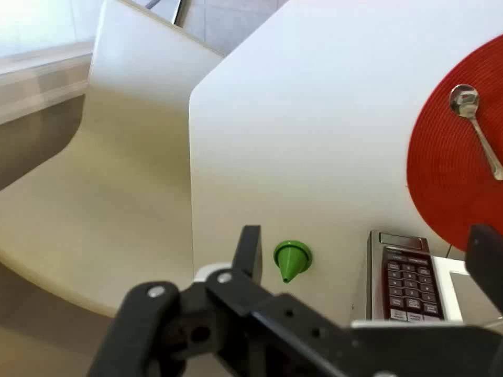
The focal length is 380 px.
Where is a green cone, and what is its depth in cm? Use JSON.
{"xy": [292, 259], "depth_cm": 67.1}
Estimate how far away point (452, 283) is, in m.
0.60
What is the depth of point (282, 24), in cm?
52.2
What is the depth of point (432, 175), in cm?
57.9
